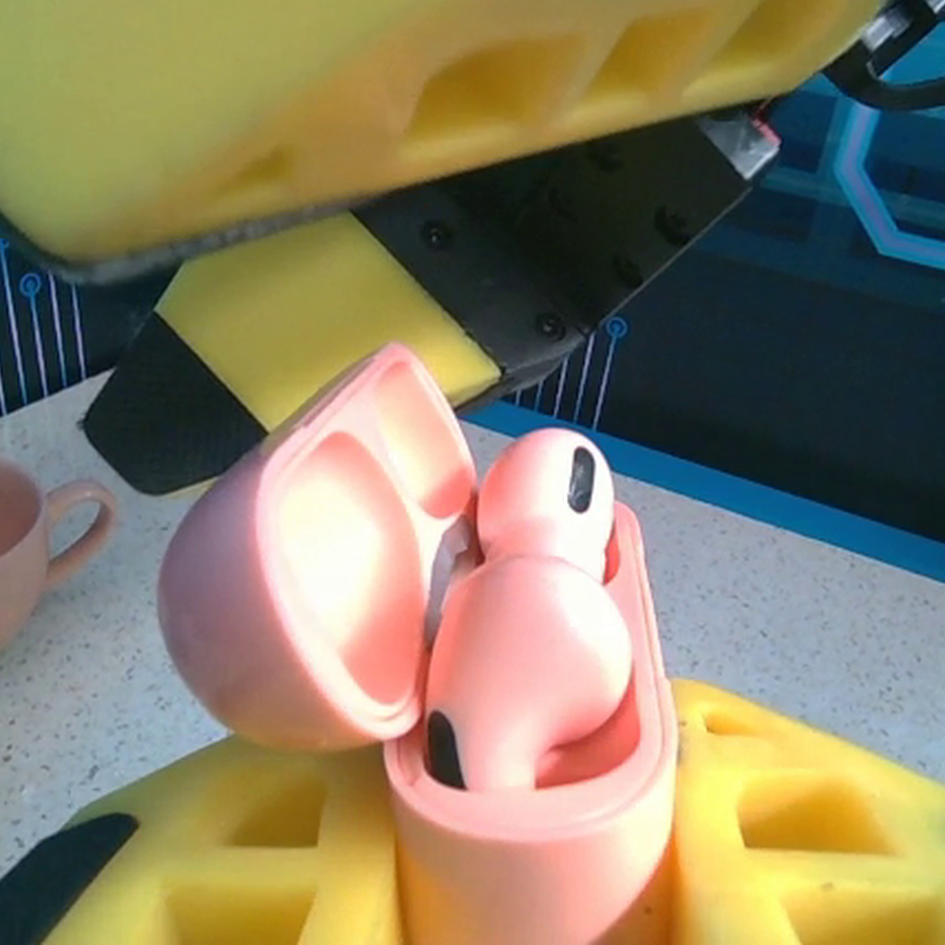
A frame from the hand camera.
The salmon-pink charging case at (376, 493) stays put; if you carried the pink earbud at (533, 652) there, would you move it right or left across the image? Format: JSON

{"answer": "left"}

Is a gripper opening of 3 cm wide enough to fit around the pink earbud? Format: JSON

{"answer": true}

